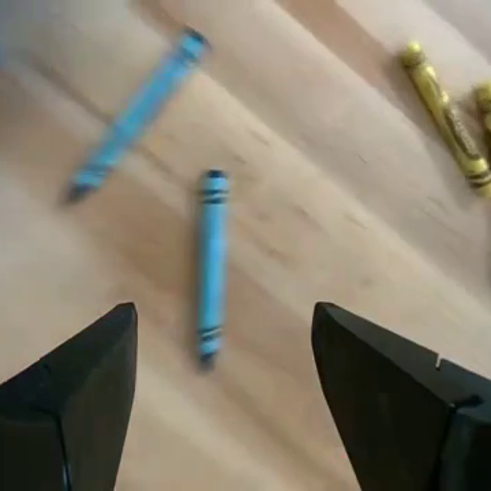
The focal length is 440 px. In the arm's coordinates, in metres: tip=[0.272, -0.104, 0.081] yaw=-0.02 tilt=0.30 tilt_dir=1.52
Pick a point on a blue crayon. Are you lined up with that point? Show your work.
Blue crayon: at (212, 262)
Spot straight below the gripper: (211, 271)
Gap right in the picture ≈ 0.000 m
Gap up in the picture ≈ 0.004 m
Picture right, in the arm's axes = (cos(yaw), sin(yaw)) = (cos(-0.02), sin(-0.02)) = (1.000, -0.020)
Picture up, in the arm's axes = (-sin(yaw), cos(yaw)) = (0.020, 1.000)
Move = gap right * picture right + gap up * picture up = 0.000 * (1.000, -0.020) + 0.004 * (0.020, 1.000) = (0.000, 0.004) m
Target = tip + move = (0.272, -0.104) + (0.000, 0.004) = (0.272, -0.100) m
Length of the move = sqrt(0.000^2 + 0.004^2) = 0.004 m
Lined up (within 0.02 m)? 0.004 < 0.02, so yes
